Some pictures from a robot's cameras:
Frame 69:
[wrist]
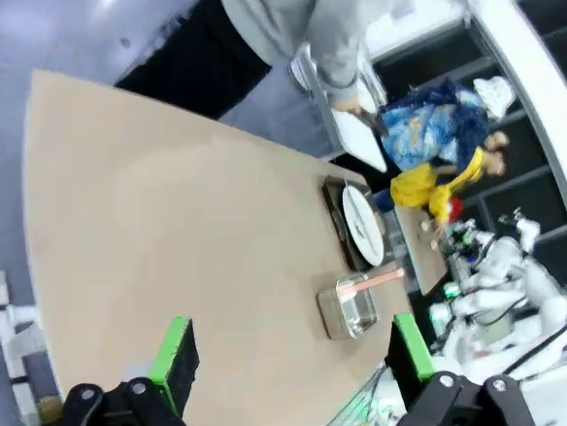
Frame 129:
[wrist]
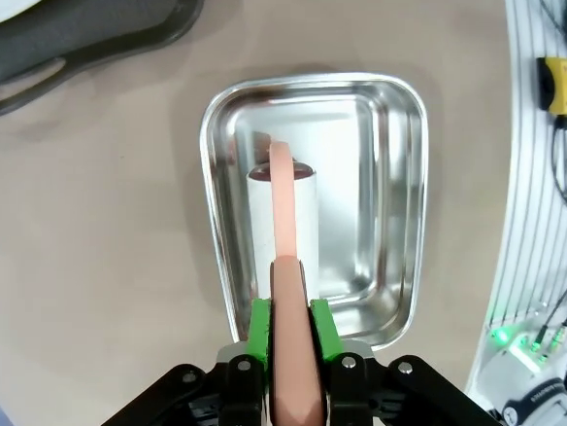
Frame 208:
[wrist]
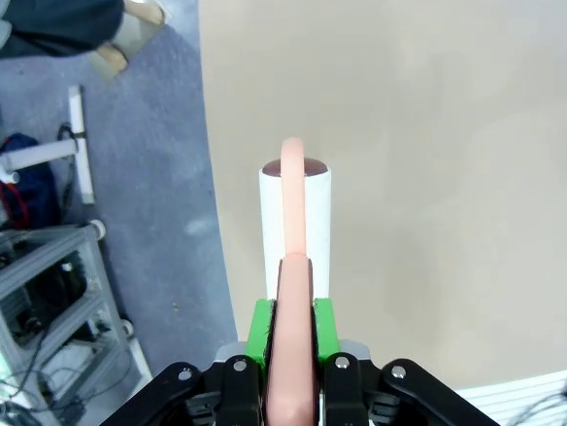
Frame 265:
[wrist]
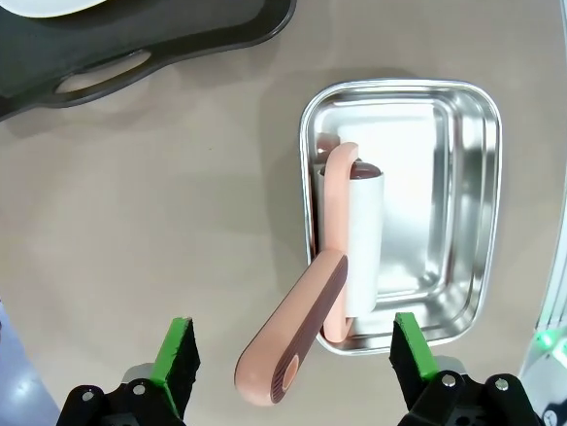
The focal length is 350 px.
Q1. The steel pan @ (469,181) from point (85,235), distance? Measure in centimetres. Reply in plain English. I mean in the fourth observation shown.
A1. Going straight from the steel pan @ (469,181) to point (85,235) covers 31.1 cm.

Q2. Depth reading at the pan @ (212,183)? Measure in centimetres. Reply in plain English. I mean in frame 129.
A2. Relative to the camera, the pan @ (212,183) sits at a depth of 19.0 cm.

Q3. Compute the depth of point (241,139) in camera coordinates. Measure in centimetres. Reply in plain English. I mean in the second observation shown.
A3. Point (241,139) is at a depth of 23.2 cm.

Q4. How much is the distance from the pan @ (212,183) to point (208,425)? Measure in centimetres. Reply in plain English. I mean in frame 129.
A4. The actual distance between the pan @ (212,183) and point (208,425) is close to 12.6 cm.

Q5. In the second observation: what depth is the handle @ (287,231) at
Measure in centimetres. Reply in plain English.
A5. The handle @ (287,231) appears at a camera distance of 17.1 cm.

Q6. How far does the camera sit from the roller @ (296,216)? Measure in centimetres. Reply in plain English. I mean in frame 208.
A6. The camera depth at the roller @ (296,216) is 17.4 cm.

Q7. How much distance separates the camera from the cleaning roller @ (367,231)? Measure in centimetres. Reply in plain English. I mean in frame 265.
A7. The camera is separated from the cleaning roller @ (367,231) by 21.8 cm.

